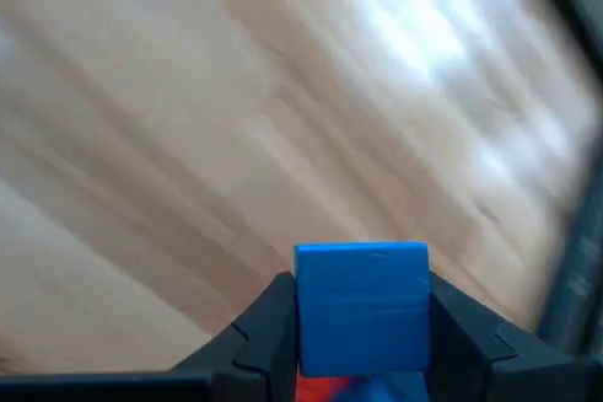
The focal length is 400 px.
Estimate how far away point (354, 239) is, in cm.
23.4
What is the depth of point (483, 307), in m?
0.08
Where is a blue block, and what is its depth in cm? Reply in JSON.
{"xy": [362, 280], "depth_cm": 9.1}
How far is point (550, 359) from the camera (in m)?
0.06
